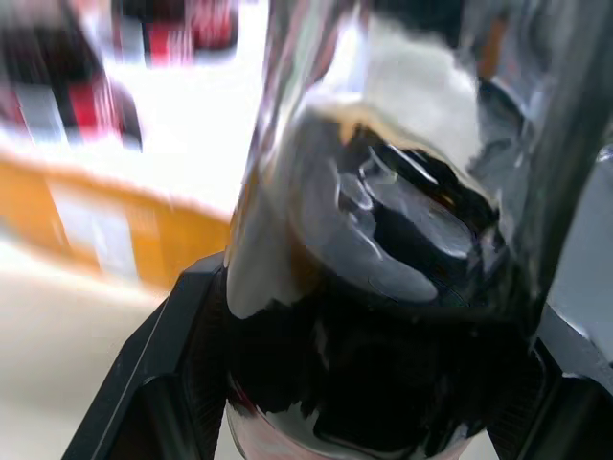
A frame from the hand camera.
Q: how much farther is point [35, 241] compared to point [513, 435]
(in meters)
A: 0.150
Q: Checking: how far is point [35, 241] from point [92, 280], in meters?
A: 0.037
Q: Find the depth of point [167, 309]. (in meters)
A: 0.067
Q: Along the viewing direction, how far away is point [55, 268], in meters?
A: 0.229
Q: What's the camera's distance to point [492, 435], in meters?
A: 0.069
